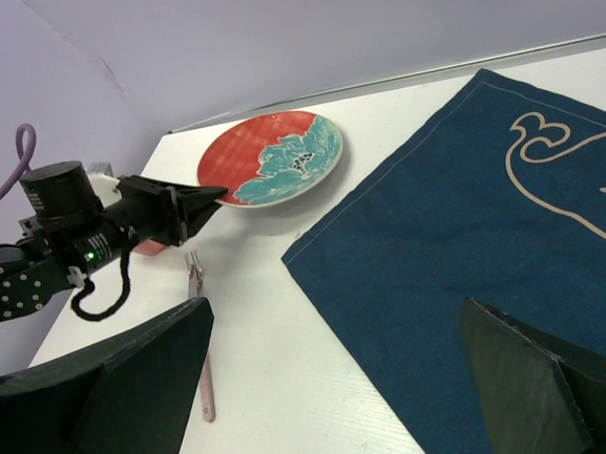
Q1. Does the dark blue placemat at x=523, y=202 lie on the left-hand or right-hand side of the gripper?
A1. Right

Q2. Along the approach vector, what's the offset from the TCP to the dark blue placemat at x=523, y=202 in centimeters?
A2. Approx. 22.6 centimeters

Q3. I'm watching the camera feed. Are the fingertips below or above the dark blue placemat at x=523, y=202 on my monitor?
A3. Below

